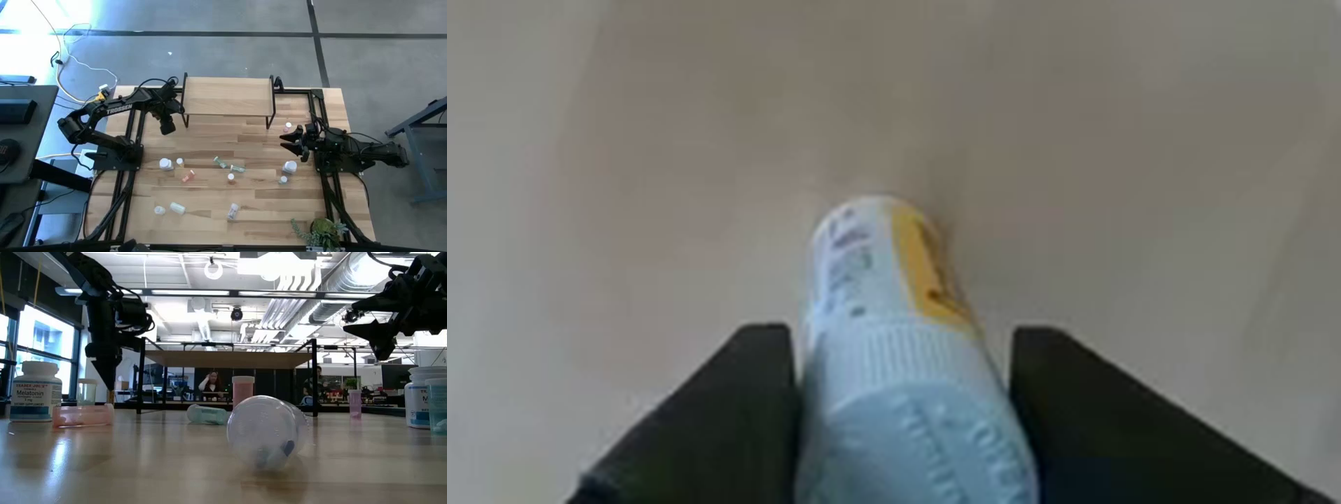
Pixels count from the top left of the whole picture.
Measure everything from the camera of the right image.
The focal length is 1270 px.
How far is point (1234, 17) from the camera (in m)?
0.153
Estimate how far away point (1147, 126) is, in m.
0.156
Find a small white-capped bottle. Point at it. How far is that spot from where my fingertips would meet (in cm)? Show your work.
Where the fingertips would meet: pixel (923, 391), depth: about 11.0 cm
Small white-capped bottle: pixel (905, 443), depth: about 8.8 cm
Forward = object depth - fingertip depth = 8.8 - 11.0 = -2.2 cm
Right of the fingertips: about -0.3 cm
Down from the fingertips: about 0.0 cm
Distance = sqrt(forward^2 + right^2 + down^2) = sqrt((-2.2)^2 + (-0.3)^2 + 0.0^2) = 2.2 cm
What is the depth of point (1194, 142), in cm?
15.5
